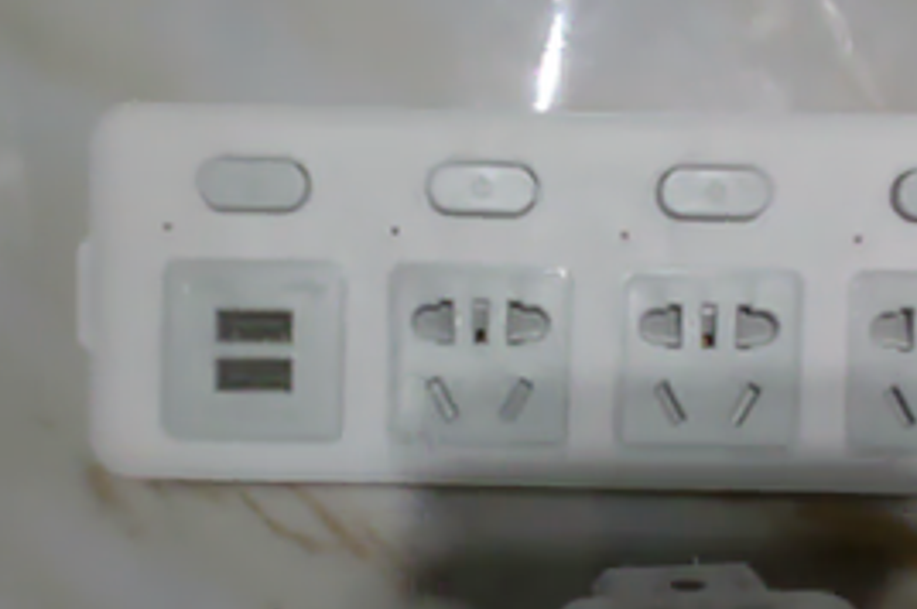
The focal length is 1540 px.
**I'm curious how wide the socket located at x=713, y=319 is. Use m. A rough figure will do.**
Probably around 0.03 m.

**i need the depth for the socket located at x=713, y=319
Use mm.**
It's about 279 mm away.

